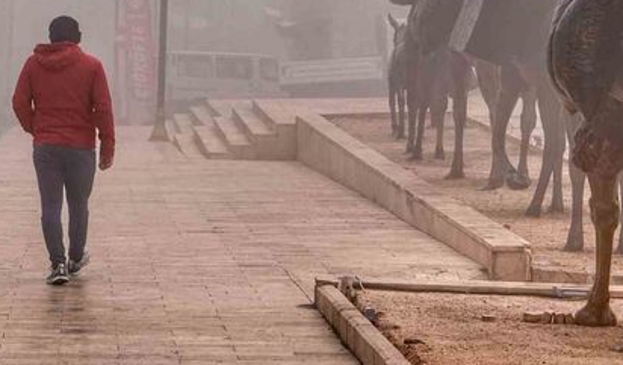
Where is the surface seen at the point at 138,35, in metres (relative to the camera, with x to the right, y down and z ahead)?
(-4.44, -3.76, 57.55)

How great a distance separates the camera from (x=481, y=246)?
56.1 ft

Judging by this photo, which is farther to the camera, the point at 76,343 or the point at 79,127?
the point at 79,127

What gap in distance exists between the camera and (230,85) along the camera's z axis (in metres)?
64.4

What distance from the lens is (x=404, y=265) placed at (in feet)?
56.5

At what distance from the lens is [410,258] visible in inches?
699

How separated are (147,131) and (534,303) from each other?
32507 millimetres

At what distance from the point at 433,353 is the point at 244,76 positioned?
5410 centimetres

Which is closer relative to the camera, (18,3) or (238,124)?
(238,124)

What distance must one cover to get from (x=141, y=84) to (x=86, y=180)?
4235cm

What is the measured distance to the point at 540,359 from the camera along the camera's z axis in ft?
37.0

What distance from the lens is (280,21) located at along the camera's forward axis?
2727 inches

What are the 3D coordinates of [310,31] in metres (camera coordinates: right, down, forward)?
(-0.02, -4.55, 67.50)

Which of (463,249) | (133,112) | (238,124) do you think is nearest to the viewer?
(463,249)

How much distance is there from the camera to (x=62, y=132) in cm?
1556

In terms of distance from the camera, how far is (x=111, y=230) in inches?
792

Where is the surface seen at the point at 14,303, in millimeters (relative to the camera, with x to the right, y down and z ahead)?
(-1909, 777, 14460)

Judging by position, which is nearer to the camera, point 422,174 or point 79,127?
point 79,127

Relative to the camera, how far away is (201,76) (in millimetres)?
64385

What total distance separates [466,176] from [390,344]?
13.8m

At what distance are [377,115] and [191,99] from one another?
29.2 m

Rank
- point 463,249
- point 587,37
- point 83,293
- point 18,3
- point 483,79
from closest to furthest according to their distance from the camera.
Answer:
point 587,37, point 83,293, point 463,249, point 483,79, point 18,3

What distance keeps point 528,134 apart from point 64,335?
1164 cm
